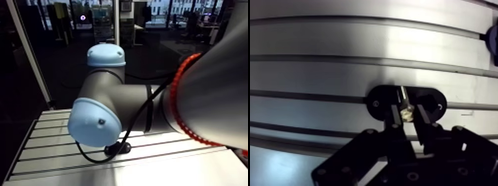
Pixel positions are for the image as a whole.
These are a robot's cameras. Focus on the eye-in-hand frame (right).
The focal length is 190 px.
1. Along the viewing direction, how far away is pixel (416, 75), in cm?
Maybe 23.5 cm.
2. the depth at the black oval holder at (377, 104), in cm?
That's 23.0 cm.
3. which one closer to camera, pixel (290, 23) or pixel (316, 153)?
pixel (290, 23)
